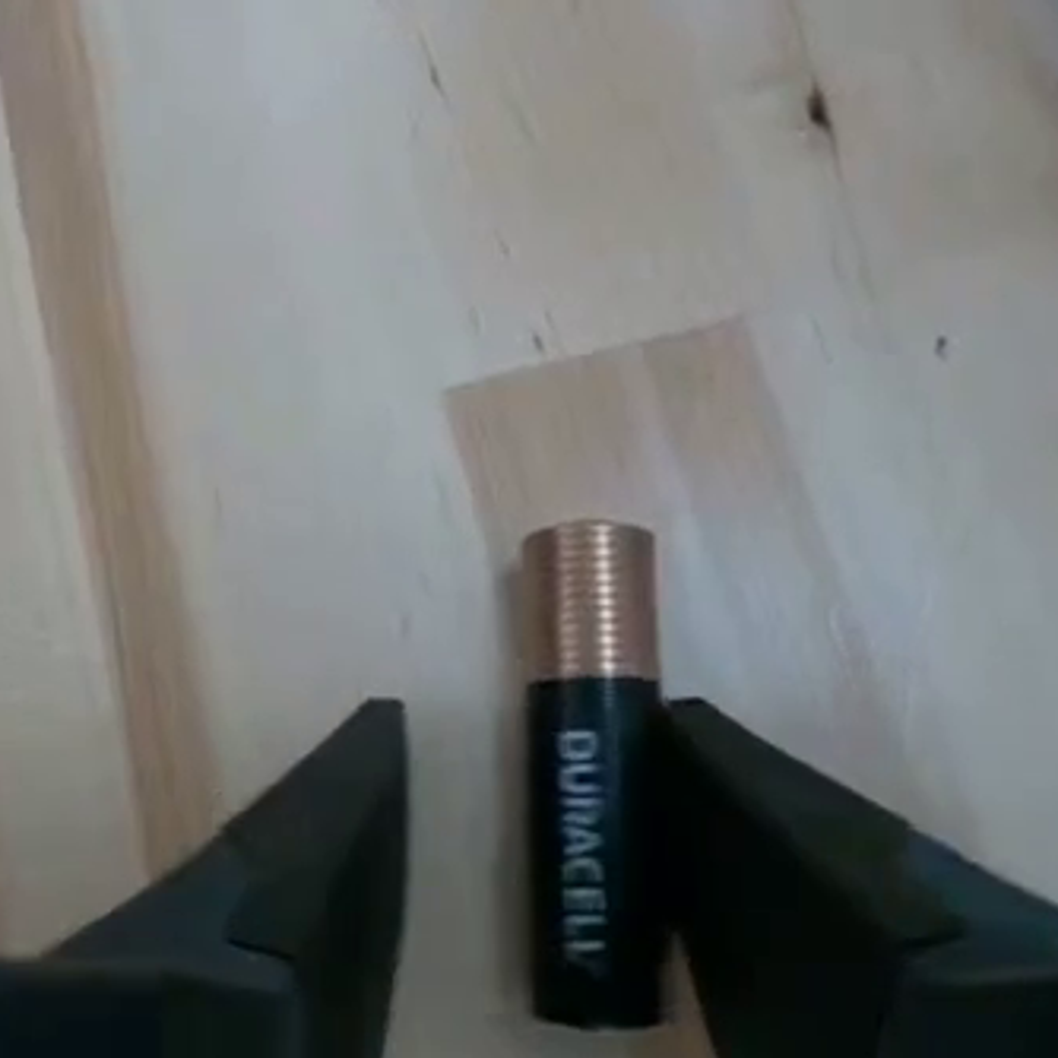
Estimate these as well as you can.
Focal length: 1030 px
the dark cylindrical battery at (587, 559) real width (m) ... 0.011
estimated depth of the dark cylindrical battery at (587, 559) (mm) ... 94
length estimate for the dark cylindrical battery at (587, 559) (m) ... 0.044
